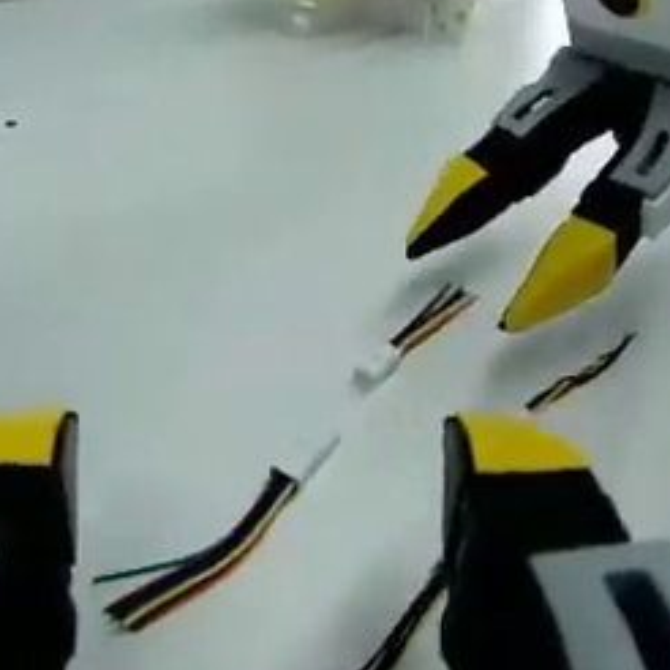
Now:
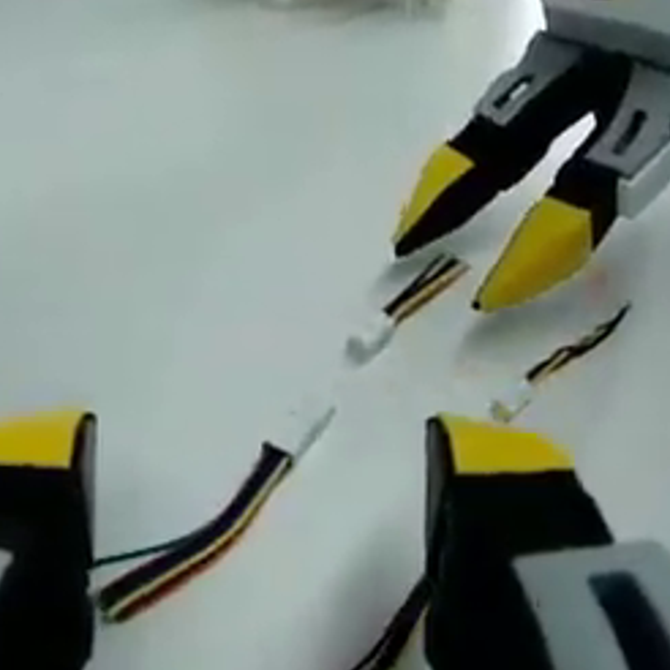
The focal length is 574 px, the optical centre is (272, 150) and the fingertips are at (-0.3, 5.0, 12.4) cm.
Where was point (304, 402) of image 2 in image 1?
[309, 430]
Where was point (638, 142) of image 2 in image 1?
[661, 164]
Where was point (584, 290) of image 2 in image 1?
[603, 312]
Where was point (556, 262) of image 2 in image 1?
[582, 282]
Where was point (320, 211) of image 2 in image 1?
[333, 239]
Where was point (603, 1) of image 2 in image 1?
[627, 21]
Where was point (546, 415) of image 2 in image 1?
[558, 425]
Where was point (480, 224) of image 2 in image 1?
[495, 235]
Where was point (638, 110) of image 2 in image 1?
[661, 131]
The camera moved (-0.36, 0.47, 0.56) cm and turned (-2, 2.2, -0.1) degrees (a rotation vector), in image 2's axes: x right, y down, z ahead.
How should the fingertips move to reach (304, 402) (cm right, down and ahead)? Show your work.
In image 1: (309, 430)
Lens distortion: too large to triangulate
Estimated depth ≈ 16.9 cm
Right of the camera ≈ 1.0 cm
Down from the camera ≈ 7.9 cm
From the fingertips = (right, down, depth) - fingertips = (1.0, 7.9, 16.9) - (-0.3, 5.0, 12.4) = (1.3, 2.9, 4.5) cm
Between the fingers? no
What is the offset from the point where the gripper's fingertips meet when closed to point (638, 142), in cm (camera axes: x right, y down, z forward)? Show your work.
In image 1: (661, 164)
Lens distortion: too large to triangulate
Estimated depth ≈ 19.2 cm
Right of the camera ≈ 14.4 cm
Down from the camera ≈ -0.3 cm
From the fingertips = (right, down, depth) - fingertips = (14.4, -0.3, 19.2) - (-0.3, 5.0, 12.4) = (14.7, -5.3, 6.8) cm
Between the fingers? no
